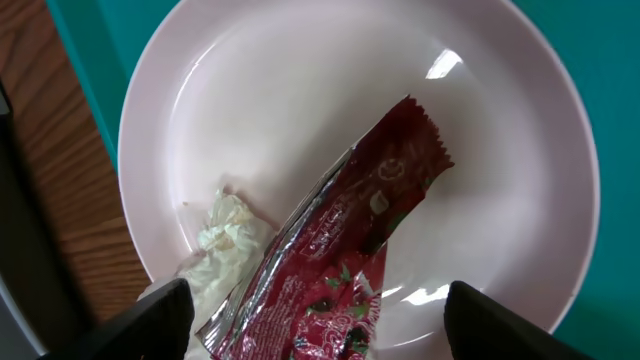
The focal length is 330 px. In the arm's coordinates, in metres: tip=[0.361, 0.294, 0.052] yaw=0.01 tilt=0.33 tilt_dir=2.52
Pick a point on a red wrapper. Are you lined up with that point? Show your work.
Red wrapper: at (305, 318)
Going straight down, the gripper lands at: (334, 262)
Error right in the image ≈ -0.010 m
Error up in the image ≈ -0.025 m
Image right, in the arm's axes = (cos(yaw), sin(yaw)) = (cos(0.01), sin(0.01)) = (1.000, 0.010)
Image up, in the arm's axes = (-sin(yaw), cos(yaw)) = (-0.010, 1.000)
Move = error right × image right + error up × image up = -0.010 × (1.000, 0.010) + (-0.025) × (-0.010, 1.000) = (-0.010, -0.025) m
Goal = tip + move = (0.361, 0.294) + (-0.010, -0.025) = (0.351, 0.269) m
Length of the move = √((-0.010)² + (-0.025)²) = 0.027 m
Lined up (within 0.02 m)? 0.027 ≥ 0.02, so no
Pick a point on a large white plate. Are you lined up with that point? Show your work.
Large white plate: at (270, 76)
Going straight down, the gripper lands at: (334, 262)
Error right in the image ≈ -0.036 m
Error up in the image ≈ 0.066 m
Image right, in the arm's axes = (cos(yaw), sin(yaw)) = (cos(0.01), sin(0.01)) = (1.000, 0.010)
Image up, in the arm's axes = (-sin(yaw), cos(yaw)) = (-0.010, 1.000)
Move = error right × image right + error up × image up = -0.036 × (1.000, 0.010) + 0.066 × (-0.010, 1.000) = (-0.037, 0.066) m
Goal = tip + move = (0.361, 0.294) + (-0.037, 0.066) = (0.324, 0.360) m
Length of the move = √((-0.037)² + 0.066²) = 0.076 m
Lined up (within 0.02 m)? 0.076 ≥ 0.02, so no
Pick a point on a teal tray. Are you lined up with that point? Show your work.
Teal tray: at (590, 28)
Going straight down, the gripper lands at: (334, 262)
Error right in the image ≈ 0.080 m
Error up in the image ≈ 0.081 m
Image right, in the arm's axes = (cos(yaw), sin(yaw)) = (cos(0.01), sin(0.01)) = (1.000, 0.010)
Image up, in the arm's axes = (-sin(yaw), cos(yaw)) = (-0.010, 1.000)
Move = error right × image right + error up × image up = 0.080 × (1.000, 0.010) + 0.081 × (-0.010, 1.000) = (0.079, 0.082) m
Goal = tip + move = (0.361, 0.294) + (0.079, 0.082) = (0.440, 0.376) m
Length of the move = √(0.079² + 0.082²) = 0.114 m
Lined up (within 0.02 m)? 0.114 ≥ 0.02, so no
